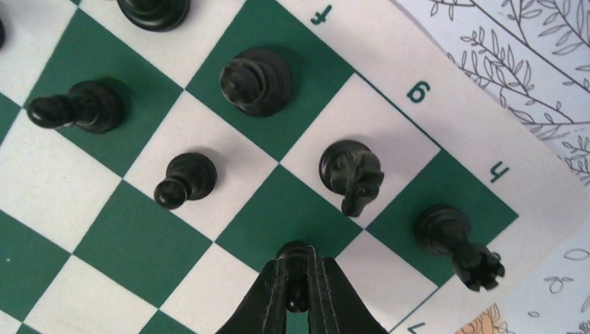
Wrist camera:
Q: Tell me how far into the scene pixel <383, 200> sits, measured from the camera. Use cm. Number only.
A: 10.0
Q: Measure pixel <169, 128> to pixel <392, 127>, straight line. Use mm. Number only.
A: 70
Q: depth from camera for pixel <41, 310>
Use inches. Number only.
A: 4.4
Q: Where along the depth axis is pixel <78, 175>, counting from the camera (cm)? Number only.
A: 9.9
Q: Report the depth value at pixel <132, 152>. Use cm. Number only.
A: 9.7
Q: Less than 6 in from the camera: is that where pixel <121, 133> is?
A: Yes
